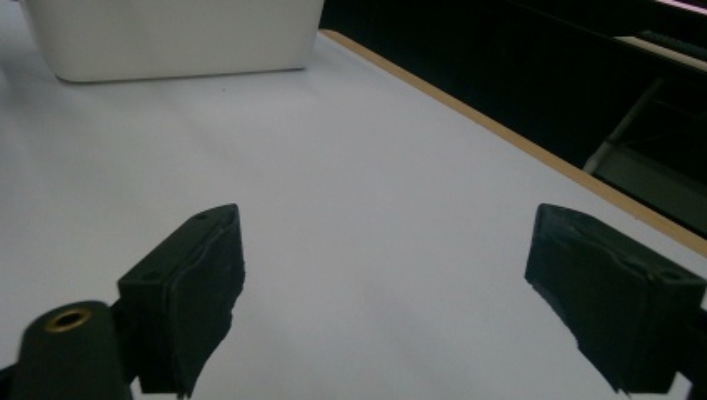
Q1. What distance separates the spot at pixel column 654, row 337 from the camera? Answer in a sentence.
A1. The camera is separated from the spot at pixel column 654, row 337 by 6.5 cm.

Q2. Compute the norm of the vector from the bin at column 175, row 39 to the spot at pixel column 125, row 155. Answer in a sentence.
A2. Taking depth into account, the bin at column 175, row 39 and the spot at pixel column 125, row 155 are 14.1 cm apart.

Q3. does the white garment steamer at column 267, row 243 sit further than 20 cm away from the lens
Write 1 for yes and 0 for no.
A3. This image doesn't seem to have a white garment steamer in it.

